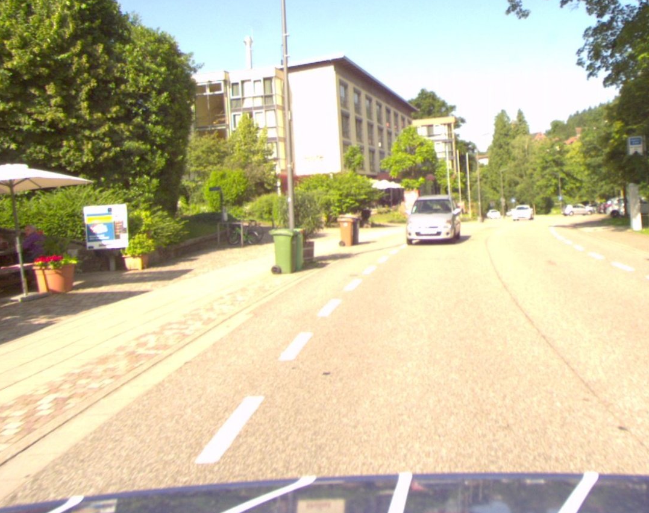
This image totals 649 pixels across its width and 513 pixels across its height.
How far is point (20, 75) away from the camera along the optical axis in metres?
14.2

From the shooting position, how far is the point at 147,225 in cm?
1448

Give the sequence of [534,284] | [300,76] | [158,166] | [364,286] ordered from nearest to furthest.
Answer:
1. [534,284]
2. [364,286]
3. [158,166]
4. [300,76]

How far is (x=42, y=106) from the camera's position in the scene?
14867mm

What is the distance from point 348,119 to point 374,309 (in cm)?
4634

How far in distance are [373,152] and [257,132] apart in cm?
2272

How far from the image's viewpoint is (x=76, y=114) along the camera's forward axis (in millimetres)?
15355

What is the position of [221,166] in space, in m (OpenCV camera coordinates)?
(-6.58, -6.07, 37.59)

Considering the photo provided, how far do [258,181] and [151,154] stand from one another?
2270cm

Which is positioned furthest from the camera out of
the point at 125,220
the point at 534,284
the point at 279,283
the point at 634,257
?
the point at 125,220

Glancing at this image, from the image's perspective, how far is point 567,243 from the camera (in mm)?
16738

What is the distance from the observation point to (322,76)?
49.7m

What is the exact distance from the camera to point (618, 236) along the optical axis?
59.0 ft

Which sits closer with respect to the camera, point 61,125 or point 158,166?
point 61,125

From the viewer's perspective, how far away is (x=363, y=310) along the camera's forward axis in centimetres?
824

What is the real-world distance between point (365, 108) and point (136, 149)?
1748 inches

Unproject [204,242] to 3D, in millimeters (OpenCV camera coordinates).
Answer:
(-3909, -571, 19631)

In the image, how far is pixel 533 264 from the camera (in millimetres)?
12123

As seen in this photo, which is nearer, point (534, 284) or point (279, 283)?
point (534, 284)

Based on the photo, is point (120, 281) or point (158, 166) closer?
point (120, 281)

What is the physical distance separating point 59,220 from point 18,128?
2611mm

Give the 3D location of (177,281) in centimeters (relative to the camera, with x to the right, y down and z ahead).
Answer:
(-304, 49, 1257)

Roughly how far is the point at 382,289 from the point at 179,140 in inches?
395
